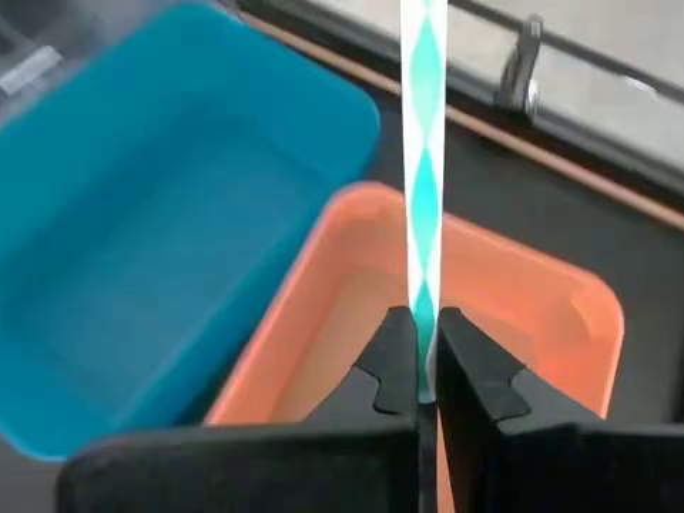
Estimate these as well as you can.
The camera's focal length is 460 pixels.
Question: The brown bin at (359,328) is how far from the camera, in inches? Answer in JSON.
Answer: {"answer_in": 9.1}

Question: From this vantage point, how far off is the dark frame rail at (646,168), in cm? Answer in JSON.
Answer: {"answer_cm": 26.6}

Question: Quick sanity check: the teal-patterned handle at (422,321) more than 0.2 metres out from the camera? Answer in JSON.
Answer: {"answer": false}

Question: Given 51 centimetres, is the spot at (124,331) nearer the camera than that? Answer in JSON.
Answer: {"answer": true}

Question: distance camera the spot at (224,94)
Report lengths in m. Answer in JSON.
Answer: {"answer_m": 0.267}

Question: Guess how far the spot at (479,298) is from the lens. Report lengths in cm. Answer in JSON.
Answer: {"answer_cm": 23.1}

